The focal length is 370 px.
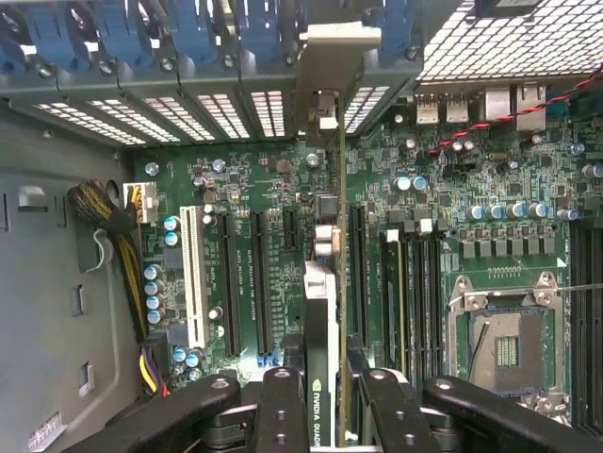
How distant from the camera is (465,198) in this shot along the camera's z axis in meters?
0.235

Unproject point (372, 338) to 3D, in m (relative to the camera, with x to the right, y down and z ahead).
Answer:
(0.046, 0.068, 0.237)

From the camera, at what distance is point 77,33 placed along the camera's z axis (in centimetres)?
11.2

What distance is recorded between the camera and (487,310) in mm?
237

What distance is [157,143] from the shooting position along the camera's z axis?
220mm

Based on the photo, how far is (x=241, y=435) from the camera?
0.310 feet

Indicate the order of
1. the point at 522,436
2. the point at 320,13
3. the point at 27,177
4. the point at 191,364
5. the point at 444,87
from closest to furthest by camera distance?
the point at 522,436 → the point at 320,13 → the point at 27,177 → the point at 444,87 → the point at 191,364

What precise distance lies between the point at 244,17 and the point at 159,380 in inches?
7.05

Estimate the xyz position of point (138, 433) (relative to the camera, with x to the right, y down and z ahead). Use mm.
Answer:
(-34, 43, 78)

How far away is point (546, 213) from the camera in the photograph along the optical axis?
0.234 meters

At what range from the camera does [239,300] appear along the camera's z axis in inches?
9.26

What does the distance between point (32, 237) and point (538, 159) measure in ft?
0.915

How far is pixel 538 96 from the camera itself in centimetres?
20.5

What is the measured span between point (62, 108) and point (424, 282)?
0.688ft

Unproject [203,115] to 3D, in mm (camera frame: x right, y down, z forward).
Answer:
(-43, -51, 164)

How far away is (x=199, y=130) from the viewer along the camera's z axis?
194 millimetres

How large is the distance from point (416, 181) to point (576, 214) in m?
0.103

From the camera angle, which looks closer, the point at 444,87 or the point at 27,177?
the point at 27,177

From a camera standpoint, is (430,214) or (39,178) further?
(430,214)

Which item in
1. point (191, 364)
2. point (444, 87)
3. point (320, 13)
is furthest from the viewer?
point (191, 364)

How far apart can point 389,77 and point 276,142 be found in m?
0.112

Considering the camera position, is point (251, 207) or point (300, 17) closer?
point (300, 17)

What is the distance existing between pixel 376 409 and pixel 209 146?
187mm
